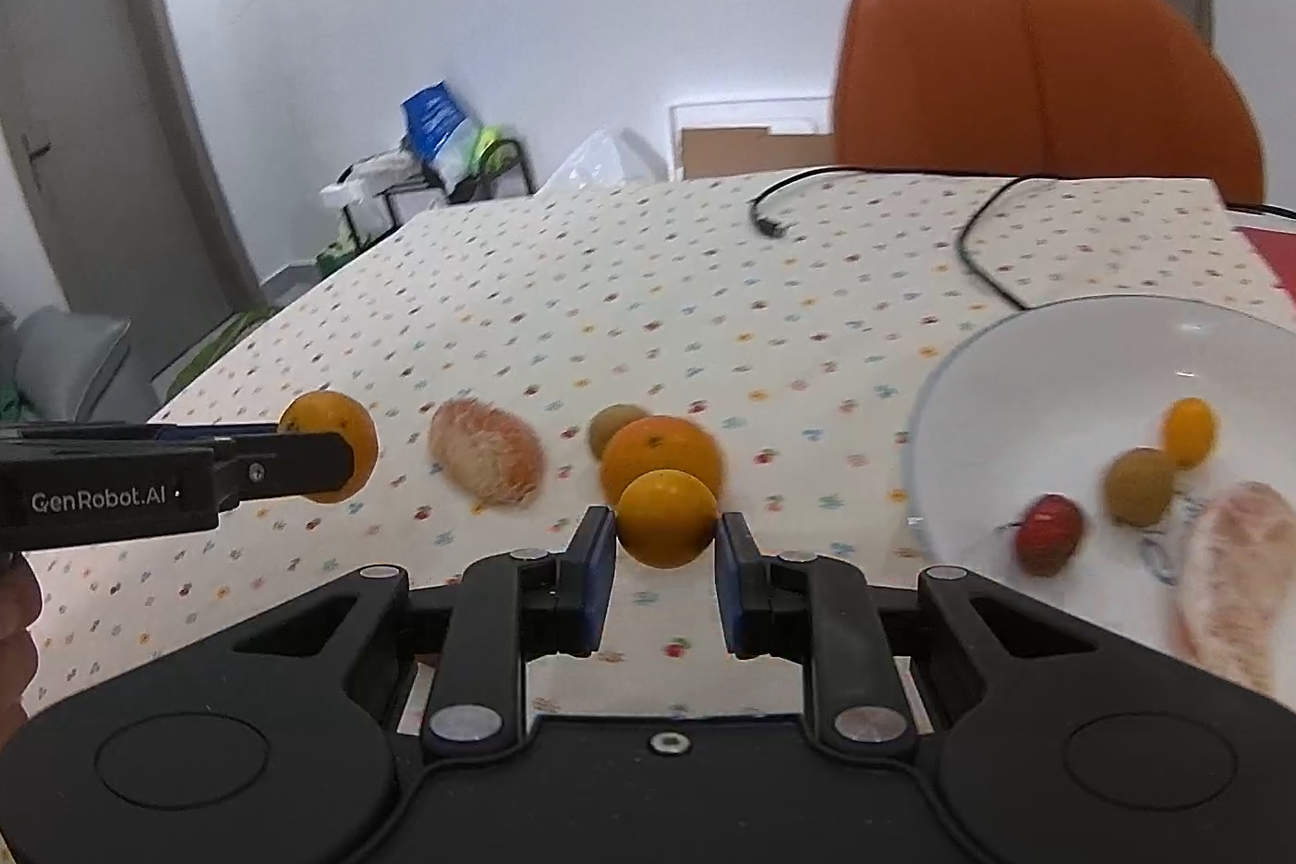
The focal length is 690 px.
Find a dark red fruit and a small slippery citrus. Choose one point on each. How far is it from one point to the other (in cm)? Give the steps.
Dark red fruit: pixel (1053, 527), depth ~ 17.5 cm
Small slippery citrus: pixel (668, 510), depth ~ 13.1 cm
Gap across the image ~ 11.3 cm
Depth gap = 17.5 - 13.1 = 4.4 cm
Straight-line distance = sqrt(gap across the image**2 + depth gap**2) = sqrt(11.3**2 + 4.4**2) = 12.1 cm
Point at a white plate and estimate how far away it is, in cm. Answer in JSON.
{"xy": [1043, 397], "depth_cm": 23.5}
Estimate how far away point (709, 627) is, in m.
0.203
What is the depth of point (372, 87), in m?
2.011
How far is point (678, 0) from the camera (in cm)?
159.0
